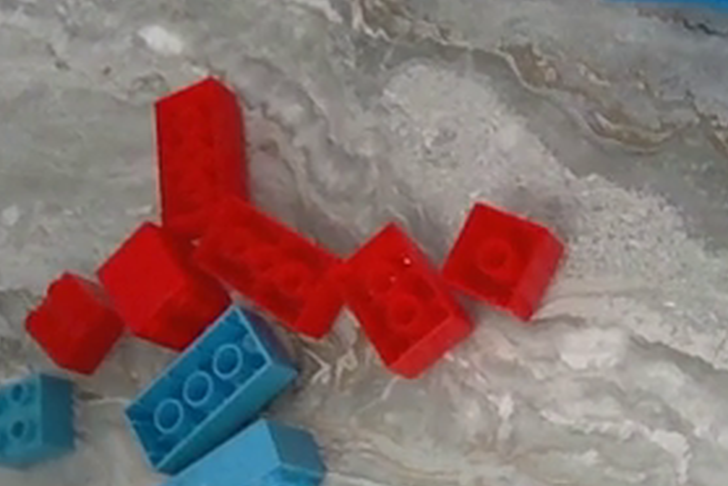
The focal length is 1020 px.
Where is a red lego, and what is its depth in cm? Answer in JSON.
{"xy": [502, 259], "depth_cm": 36.0}
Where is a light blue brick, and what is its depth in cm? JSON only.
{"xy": [270, 466], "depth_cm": 35.7}
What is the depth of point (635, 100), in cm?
38.3
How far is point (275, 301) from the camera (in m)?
0.39
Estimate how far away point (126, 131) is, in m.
0.49
